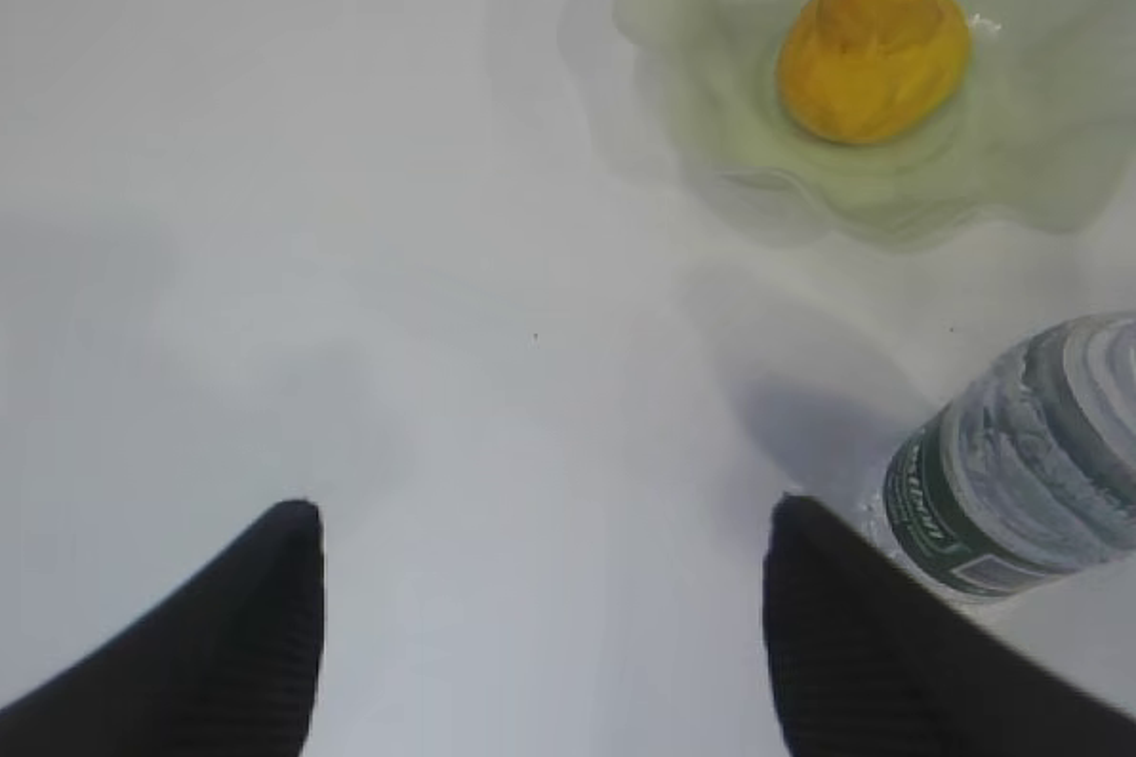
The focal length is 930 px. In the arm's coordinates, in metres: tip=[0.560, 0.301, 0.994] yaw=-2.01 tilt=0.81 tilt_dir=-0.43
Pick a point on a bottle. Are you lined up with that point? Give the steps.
Bottle: at (1007, 496)
Where the gripper would land, going straight down: (538, 689)
Error right in the image: about 0.118 m
Error up in the image: about 0.040 m
Image right, in the arm's axes = (cos(yaw), sin(yaw)) = (cos(-2.01), sin(-2.01)) = (-0.425, -0.905)
Image up, in the arm's axes = (-sin(yaw), cos(yaw)) = (0.905, -0.425)
Move = error right * image right + error up * image up = 0.118 * (-0.425, -0.905) + 0.040 * (0.905, -0.425) = (-0.014, -0.124) m
New position = tip + move = (0.560, 0.301) + (-0.014, -0.124) = (0.546, 0.177) m
Length of the move = sqrt((-0.014)^2 + (-0.124)^2) = 0.125 m
Lined up (within 0.02 m)? 0.125 >= 0.02, so no
